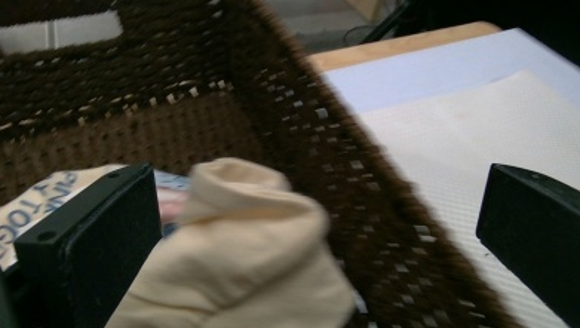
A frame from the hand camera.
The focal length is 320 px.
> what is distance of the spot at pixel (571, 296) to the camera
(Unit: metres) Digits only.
0.068
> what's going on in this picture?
a gripper with two black fingers is over a dark brown woven basket holding cream-colored cloth, with white sheet-like material off to the right.
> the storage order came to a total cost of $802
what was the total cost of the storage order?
$802
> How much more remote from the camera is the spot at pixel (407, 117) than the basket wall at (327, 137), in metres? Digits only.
0.151
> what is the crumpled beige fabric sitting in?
it's sitting in a dark brown woven basket.
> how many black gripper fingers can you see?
there are two black gripper fingers.
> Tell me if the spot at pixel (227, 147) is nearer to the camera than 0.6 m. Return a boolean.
True
